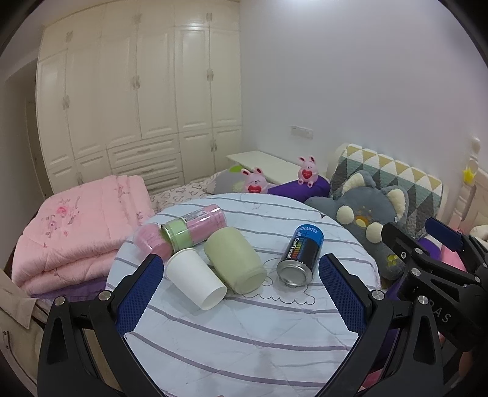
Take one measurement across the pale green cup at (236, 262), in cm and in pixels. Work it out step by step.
Real size ≈ 12.1 cm
Edge pixels: (214, 232), (256, 289)
Size in pixels = sqrt((256 - 214)^2 + (289 - 232)^2) = 71 px
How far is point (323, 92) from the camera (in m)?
1.100
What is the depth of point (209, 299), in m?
0.243
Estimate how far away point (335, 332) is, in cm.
20.3
